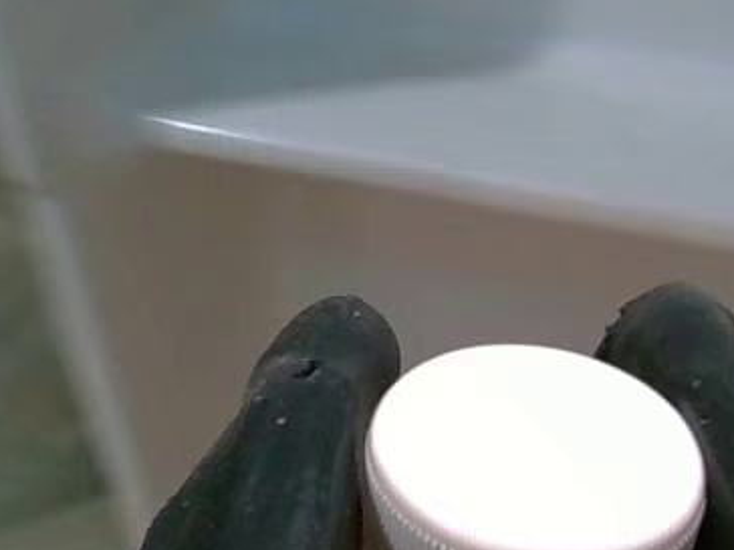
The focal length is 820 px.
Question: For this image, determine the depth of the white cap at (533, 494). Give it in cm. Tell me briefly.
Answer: Roughly 6.2 cm.

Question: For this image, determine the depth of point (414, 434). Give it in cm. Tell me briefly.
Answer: Roughly 6.8 cm.

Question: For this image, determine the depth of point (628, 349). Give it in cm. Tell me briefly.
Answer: Roughly 8.6 cm.

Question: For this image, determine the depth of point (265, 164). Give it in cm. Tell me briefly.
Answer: Roughly 21.0 cm.

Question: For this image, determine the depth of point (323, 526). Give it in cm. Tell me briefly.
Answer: Roughly 6.1 cm.

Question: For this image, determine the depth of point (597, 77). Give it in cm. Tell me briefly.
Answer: Roughly 21.2 cm.

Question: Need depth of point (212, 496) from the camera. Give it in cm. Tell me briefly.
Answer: Roughly 6.4 cm.

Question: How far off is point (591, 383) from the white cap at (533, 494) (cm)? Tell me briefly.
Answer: The distance is about 1.5 cm.

